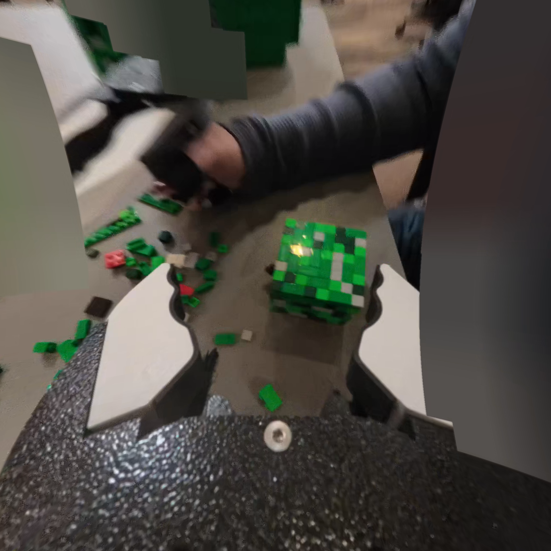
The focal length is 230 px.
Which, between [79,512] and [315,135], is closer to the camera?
[79,512]

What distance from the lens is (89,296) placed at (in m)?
0.208

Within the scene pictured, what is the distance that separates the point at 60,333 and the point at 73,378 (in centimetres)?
18.1

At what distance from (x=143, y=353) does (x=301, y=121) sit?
0.788 ft

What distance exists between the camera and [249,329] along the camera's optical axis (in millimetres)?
197

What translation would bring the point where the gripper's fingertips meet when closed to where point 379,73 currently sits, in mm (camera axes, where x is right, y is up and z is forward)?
(108, 201, 97)

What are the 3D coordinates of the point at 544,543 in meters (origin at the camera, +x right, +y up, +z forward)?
(0.047, -0.046, 0.040)

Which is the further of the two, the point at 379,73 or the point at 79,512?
the point at 379,73

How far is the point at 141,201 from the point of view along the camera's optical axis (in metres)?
0.255

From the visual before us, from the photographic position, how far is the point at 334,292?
0.522 feet

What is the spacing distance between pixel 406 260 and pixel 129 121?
36.4cm

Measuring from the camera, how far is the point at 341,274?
0.165m

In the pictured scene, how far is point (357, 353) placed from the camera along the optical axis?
7.2cm

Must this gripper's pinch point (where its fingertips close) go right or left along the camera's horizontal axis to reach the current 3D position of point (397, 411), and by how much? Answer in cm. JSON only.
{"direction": "right", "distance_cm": 3.1}

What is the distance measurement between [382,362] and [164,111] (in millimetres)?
169

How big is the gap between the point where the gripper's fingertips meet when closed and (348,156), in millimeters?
180

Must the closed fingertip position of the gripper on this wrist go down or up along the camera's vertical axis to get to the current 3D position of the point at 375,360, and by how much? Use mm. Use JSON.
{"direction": "down", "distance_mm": 35}

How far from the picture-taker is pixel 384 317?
0.085 meters

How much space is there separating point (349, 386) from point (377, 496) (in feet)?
0.122

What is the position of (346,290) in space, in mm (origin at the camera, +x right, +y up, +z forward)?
(49, -11, 160)

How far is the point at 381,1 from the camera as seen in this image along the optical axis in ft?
7.525

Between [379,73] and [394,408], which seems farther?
[379,73]

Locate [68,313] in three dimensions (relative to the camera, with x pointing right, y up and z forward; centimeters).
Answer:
(-18.1, -3.3, 20.1)

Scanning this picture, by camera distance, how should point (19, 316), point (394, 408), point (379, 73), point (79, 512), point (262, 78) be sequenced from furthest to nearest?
point (262, 78), point (379, 73), point (19, 316), point (394, 408), point (79, 512)

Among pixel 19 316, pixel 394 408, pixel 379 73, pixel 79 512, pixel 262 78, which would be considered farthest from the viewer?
pixel 262 78

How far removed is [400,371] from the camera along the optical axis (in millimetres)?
67

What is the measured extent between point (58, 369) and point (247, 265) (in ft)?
0.566
